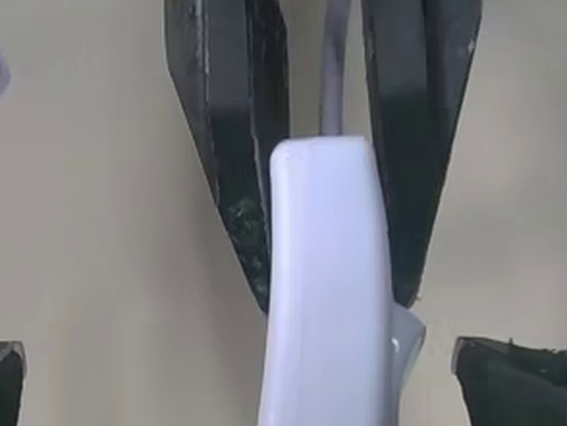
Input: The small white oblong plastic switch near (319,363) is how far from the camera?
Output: It's roughly 8.4 centimeters from the lens.
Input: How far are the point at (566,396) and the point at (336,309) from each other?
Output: It's about 2.5 centimeters.
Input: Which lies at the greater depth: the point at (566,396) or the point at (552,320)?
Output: The point at (552,320), it's more distant.
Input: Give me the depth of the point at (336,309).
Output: Roughly 8.6 centimeters from the viewpoint.
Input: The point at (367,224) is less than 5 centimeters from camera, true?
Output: No.
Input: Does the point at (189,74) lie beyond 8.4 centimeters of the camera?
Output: Yes.
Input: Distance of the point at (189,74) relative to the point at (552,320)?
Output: 13.3 centimeters or so.
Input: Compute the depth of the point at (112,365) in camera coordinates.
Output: Maybe 22.6 centimeters.
